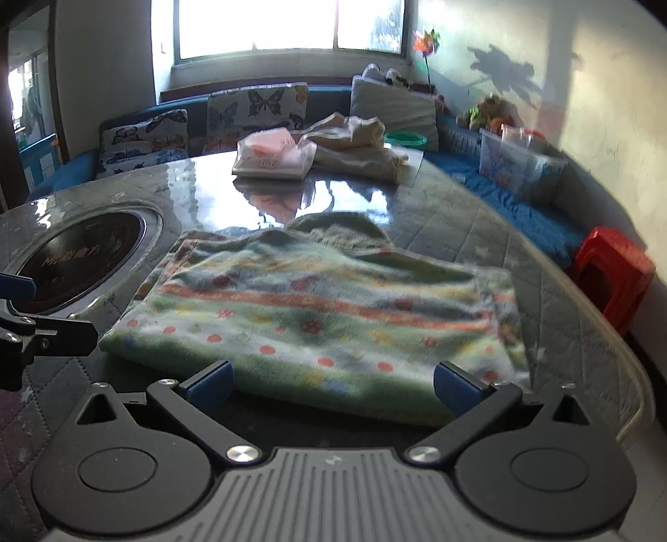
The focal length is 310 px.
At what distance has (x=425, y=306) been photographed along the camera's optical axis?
227mm

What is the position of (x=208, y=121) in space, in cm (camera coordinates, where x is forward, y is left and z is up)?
(157.5, 75.7, 100.6)

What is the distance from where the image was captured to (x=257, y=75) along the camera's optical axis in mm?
2054

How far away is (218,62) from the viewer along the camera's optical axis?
1910 millimetres

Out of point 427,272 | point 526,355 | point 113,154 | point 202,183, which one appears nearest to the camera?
point 526,355

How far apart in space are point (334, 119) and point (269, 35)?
7.862 feet

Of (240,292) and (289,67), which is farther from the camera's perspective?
(289,67)

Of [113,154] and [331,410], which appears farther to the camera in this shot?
[113,154]

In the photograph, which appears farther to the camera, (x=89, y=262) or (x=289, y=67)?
(x=289, y=67)

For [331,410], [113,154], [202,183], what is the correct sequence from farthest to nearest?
[113,154]
[202,183]
[331,410]

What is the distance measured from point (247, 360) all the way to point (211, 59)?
2755mm

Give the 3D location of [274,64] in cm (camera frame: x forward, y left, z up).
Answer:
(204.0, 48.3, 184.1)

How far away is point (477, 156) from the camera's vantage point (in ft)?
5.11

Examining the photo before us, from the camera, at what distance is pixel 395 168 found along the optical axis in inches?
18.22

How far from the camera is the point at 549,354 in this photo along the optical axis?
21.5 centimetres

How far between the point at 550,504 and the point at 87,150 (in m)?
2.53

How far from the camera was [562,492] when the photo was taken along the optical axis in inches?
1.36

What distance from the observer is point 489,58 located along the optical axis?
4.628 feet

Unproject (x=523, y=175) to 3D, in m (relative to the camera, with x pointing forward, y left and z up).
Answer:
(1.205, -0.907, 0.535)

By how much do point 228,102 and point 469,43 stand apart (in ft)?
5.59

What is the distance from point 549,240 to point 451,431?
4.101 feet

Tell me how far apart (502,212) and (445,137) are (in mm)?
956

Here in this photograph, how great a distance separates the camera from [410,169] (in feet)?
1.73
